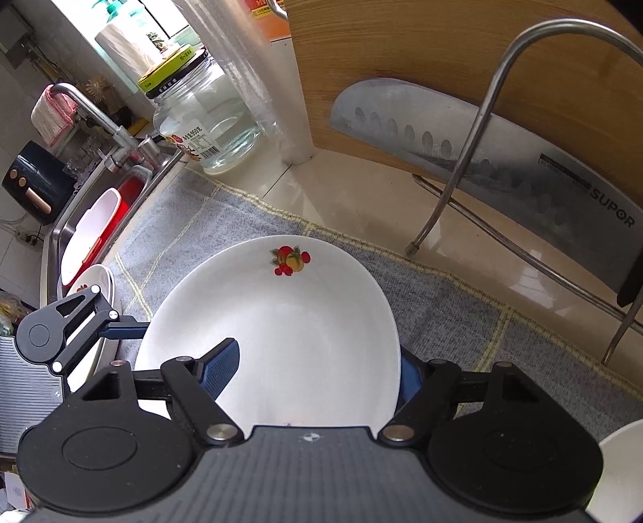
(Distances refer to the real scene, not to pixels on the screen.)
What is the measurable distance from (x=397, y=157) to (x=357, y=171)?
10.1cm

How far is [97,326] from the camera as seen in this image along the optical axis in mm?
177

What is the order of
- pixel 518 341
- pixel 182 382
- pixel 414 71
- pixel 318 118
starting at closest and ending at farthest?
1. pixel 182 382
2. pixel 414 71
3. pixel 518 341
4. pixel 318 118

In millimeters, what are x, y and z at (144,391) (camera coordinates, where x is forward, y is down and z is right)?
(80, 37, -53)

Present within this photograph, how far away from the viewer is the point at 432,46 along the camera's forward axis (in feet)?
0.29

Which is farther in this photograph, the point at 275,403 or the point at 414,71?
the point at 275,403

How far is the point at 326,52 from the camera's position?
0.423 ft

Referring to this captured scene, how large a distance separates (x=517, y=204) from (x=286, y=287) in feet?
0.43

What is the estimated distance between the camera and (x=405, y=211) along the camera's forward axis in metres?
0.20

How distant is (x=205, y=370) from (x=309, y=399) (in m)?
0.07

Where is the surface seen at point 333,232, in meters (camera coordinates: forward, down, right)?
(0.221, -0.032, 0.017)

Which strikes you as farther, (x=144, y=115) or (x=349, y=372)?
(x=144, y=115)

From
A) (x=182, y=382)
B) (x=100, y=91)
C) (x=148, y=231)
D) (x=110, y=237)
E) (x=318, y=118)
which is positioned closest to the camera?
(x=182, y=382)

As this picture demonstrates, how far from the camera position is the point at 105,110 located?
69.6 centimetres

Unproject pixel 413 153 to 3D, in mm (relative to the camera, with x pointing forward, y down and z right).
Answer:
(136, -61, 52)

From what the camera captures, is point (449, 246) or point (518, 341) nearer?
point (518, 341)

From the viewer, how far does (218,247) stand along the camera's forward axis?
26.5cm

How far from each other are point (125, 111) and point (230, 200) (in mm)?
776

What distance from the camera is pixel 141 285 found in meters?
0.30

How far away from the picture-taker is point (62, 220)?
0.76m

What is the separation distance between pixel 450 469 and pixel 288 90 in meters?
0.27

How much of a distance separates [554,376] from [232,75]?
31.2 cm

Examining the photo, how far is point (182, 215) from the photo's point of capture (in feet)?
1.08
